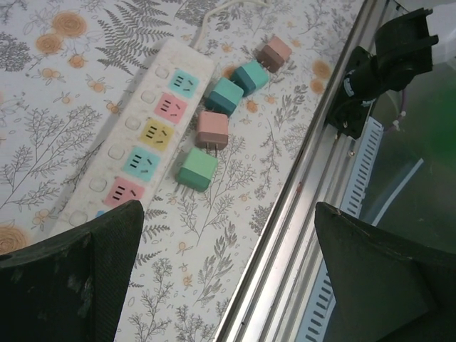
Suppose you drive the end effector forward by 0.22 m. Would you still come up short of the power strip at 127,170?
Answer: no
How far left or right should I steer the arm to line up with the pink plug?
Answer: Around 0.021 m left.
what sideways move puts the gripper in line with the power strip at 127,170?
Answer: Just about 0.116 m left.
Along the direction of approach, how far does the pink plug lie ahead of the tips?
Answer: Approximately 0.209 m.
